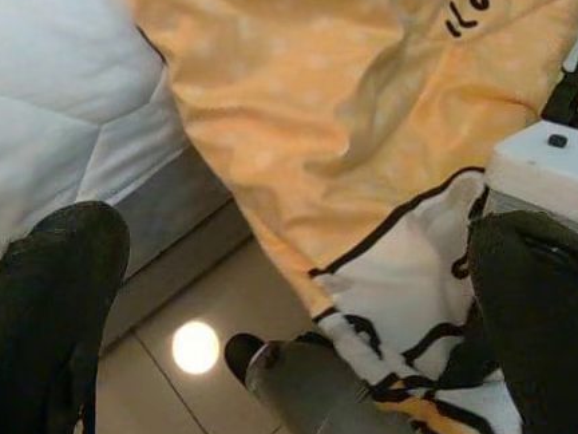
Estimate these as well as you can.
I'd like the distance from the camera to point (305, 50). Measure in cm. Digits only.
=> 32.2
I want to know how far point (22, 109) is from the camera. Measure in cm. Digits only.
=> 31.2
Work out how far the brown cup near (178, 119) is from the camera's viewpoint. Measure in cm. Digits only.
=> No brown cup in view.
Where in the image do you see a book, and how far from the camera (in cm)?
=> No book in view.
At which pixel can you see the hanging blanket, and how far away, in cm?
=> (355, 110), 31.4 centimeters
